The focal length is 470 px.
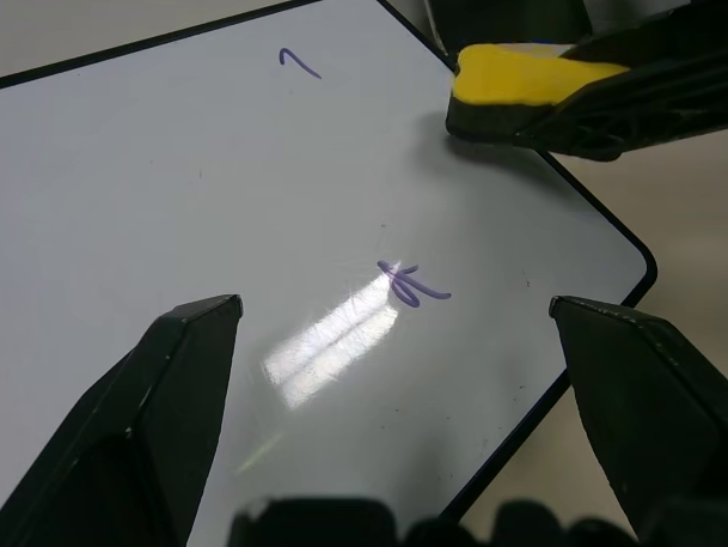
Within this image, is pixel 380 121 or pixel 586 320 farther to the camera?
pixel 380 121

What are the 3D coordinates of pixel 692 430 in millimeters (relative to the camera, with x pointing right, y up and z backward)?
(44, -21, -63)

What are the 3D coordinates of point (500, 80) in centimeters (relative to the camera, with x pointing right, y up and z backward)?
(4.9, 6.9, -16.8)

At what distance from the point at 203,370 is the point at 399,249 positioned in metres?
0.10

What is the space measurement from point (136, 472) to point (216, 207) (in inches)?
4.41

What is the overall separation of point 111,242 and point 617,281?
0.18 metres

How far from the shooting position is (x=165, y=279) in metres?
0.14

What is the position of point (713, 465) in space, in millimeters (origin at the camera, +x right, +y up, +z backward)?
(45, -25, -61)

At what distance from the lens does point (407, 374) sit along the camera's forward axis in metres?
0.15

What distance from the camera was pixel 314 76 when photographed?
0.20m

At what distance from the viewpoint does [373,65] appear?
0.708 ft

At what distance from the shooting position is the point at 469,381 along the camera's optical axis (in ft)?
0.49

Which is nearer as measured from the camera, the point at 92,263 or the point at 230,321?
the point at 230,321

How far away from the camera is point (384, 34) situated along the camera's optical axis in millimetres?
229

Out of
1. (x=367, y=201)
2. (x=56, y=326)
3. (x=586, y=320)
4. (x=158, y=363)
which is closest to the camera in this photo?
(x=158, y=363)

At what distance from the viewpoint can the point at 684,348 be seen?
0.235ft

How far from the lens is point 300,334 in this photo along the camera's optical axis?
146mm

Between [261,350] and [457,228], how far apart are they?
8.6cm

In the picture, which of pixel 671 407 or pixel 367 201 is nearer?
pixel 671 407

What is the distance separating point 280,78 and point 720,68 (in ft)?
0.50

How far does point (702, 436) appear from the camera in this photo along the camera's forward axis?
6.2 centimetres

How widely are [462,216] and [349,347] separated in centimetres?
7.1

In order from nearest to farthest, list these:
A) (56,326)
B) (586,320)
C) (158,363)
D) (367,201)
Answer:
(158,363)
(586,320)
(56,326)
(367,201)
